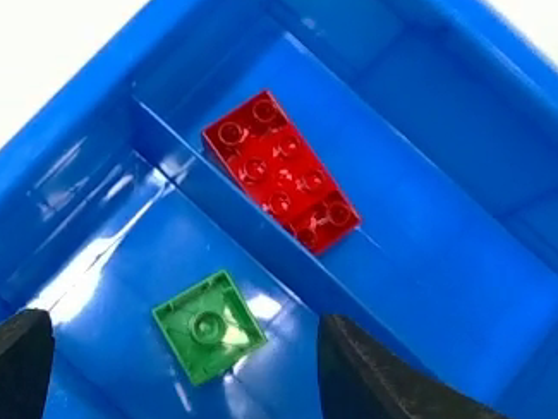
Prompt: Please say distance from gripper finger tip until the green lego located at (208, 323). Give it in mm.
Response: ~102 millimetres

Prompt: Are the gripper fingertips closer than 200 millimetres to the red lego located at (258, 143)?
Response: yes

